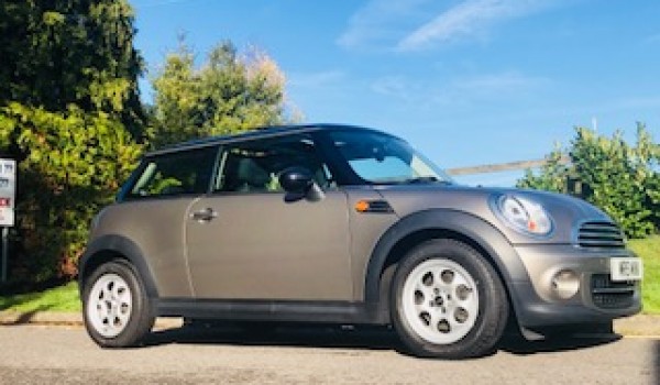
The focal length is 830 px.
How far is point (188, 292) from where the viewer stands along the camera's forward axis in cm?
603

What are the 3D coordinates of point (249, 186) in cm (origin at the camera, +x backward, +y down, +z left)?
(-596, -4, 58)

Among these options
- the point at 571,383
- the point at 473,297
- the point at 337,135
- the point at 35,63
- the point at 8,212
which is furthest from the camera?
the point at 35,63

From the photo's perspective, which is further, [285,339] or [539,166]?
[539,166]

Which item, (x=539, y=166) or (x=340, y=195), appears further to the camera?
(x=539, y=166)

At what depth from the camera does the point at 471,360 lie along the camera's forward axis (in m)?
4.88

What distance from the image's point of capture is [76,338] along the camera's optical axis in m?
7.24

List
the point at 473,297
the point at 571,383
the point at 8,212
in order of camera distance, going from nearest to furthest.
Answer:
the point at 571,383, the point at 473,297, the point at 8,212

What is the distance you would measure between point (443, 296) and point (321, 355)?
96 centimetres

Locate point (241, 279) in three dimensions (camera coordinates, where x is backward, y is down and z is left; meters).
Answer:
(-5.70, 0.60, 0.61)

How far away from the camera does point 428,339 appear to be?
4.98 m

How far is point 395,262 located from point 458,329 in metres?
0.59

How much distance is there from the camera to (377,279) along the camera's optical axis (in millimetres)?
5152

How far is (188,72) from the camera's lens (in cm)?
3641

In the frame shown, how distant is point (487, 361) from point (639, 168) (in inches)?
310

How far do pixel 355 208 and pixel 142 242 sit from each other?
6.23 feet

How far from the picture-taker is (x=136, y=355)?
227 inches

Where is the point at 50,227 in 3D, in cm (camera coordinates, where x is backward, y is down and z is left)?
(-1248, 52, 419)

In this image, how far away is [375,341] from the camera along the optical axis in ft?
20.7

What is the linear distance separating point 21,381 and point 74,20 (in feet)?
42.1

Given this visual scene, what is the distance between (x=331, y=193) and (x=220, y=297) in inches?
45.0

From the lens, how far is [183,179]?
251 inches

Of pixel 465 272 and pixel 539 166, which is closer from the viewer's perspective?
pixel 465 272
